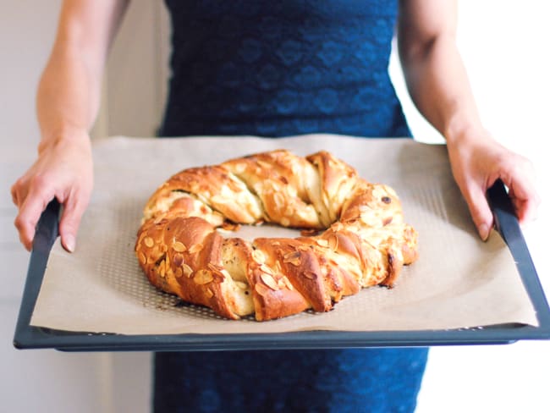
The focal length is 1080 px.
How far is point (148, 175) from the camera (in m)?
1.065
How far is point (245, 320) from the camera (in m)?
0.842
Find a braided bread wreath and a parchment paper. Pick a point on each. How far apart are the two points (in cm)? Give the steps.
Braided bread wreath: pixel (272, 261), depth: about 86.5 cm
Parchment paper: pixel (410, 304), depth: about 86.3 cm
Offset in the image plane: about 11.5 cm
Depth offset = 86.5 - 86.3 = 0.2 cm
Straight-line distance = sqrt(offset in the image plane^2 + depth offset^2) = sqrt(11.5^2 + 0.2^2) = 11.5 cm
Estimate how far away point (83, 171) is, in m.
0.965
